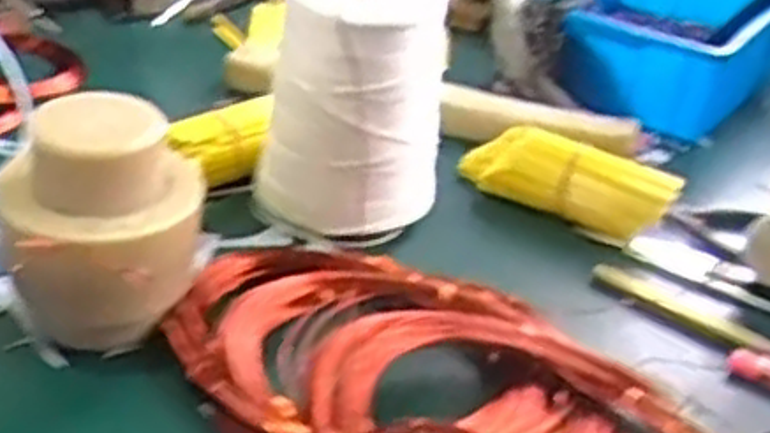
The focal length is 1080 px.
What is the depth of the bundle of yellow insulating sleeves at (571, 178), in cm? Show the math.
Opposite edges: (470, 149), (663, 217)
Real size ~ 14.3 cm
Apparent size = sqrt((663 - 470)**2 + (217 - 149)**2) = 205 px
Depth = focal length * real size / apparent size = 1080 * 14.3 / 205 = 75.3 cm
